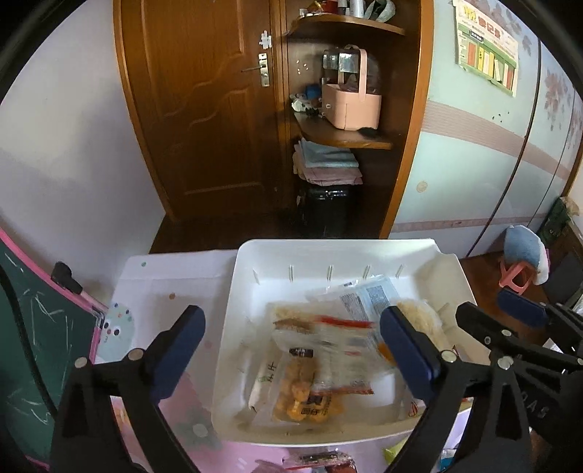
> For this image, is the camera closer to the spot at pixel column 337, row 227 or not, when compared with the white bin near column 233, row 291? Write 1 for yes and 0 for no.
0
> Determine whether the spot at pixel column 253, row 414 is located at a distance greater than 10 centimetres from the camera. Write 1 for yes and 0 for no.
1
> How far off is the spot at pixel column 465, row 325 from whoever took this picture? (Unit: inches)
4.2 inches
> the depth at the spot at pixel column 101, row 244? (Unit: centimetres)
76.7 centimetres
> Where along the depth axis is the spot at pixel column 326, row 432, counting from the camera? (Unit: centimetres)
18.1 centimetres
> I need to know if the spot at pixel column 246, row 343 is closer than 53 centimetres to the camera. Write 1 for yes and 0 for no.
1
